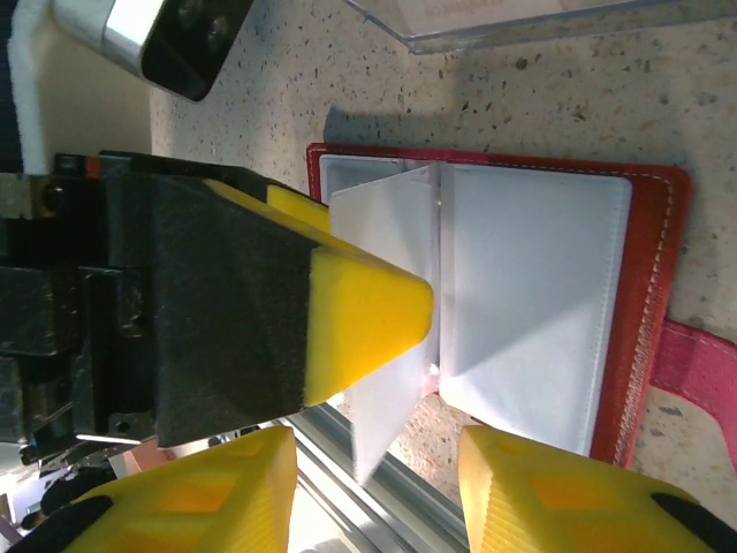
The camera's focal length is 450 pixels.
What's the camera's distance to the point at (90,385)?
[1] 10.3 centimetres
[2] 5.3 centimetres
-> [1]
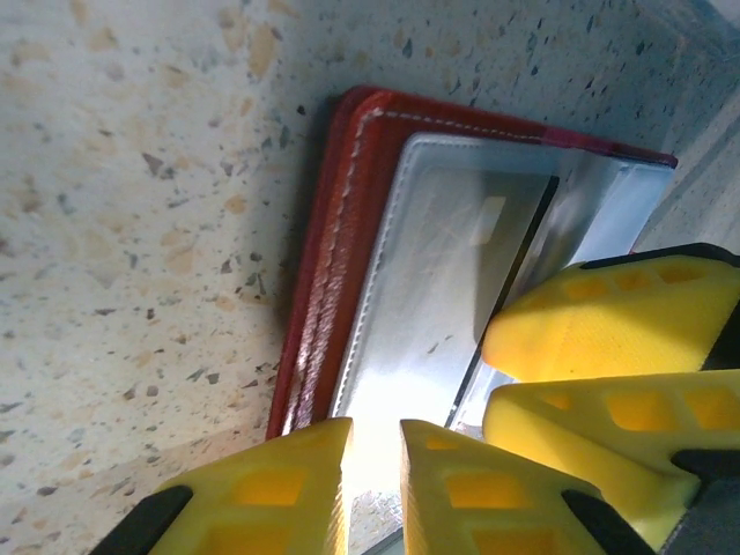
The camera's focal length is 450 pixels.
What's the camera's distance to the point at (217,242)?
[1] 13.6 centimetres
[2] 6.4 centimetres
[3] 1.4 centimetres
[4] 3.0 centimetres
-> [2]
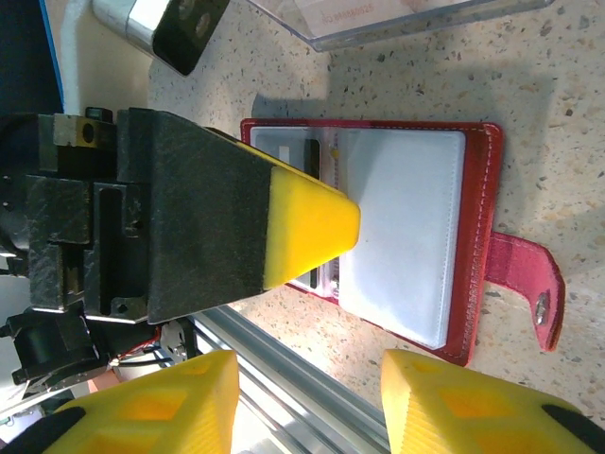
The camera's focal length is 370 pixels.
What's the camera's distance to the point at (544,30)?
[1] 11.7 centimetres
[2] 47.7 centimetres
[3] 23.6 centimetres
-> [1]
